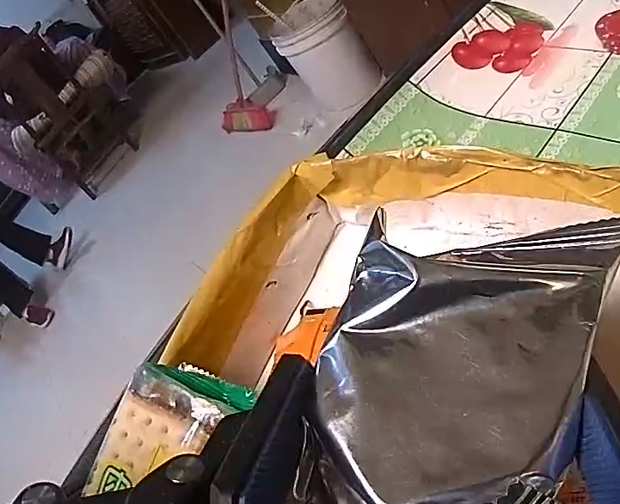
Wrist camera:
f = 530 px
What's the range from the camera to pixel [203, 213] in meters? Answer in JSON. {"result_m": 2.00}
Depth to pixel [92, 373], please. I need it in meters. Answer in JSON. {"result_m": 1.84}
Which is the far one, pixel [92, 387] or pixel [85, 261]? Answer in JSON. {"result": "pixel [85, 261]"}
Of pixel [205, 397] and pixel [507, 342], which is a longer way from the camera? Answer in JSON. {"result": "pixel [205, 397]"}
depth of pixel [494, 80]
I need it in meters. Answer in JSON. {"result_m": 0.27}
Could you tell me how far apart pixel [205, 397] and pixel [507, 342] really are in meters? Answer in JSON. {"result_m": 0.09}
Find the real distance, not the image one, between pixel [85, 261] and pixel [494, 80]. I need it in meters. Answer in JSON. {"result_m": 2.52}
